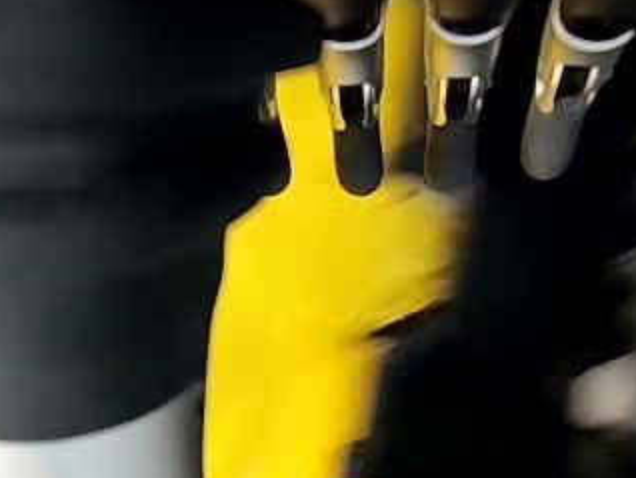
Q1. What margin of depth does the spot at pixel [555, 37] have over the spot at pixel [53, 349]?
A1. About 7.4 centimeters further away.

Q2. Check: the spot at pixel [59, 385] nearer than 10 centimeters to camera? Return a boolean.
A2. True

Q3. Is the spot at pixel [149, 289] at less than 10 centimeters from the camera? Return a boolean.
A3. True

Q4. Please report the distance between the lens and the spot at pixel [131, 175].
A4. 5.4 centimeters.

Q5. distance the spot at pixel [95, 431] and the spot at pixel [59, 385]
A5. Best guess: 0.7 centimeters.

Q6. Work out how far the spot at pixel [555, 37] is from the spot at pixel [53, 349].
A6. Roughly 11.8 centimeters.

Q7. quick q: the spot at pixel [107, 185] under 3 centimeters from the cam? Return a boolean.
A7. False

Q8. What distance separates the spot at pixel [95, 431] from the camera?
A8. Roughly 6.5 centimeters from the viewpoint.

